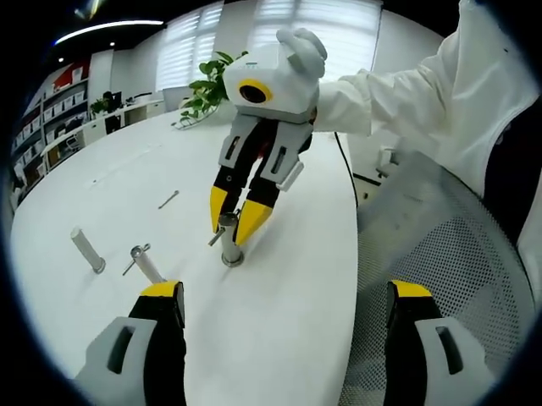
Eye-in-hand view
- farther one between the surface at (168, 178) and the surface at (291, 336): surface at (168, 178)
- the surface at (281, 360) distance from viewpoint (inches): 4.6
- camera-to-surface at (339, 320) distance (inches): 6.1
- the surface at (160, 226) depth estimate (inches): 8.4
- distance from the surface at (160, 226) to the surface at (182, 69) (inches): 143.3
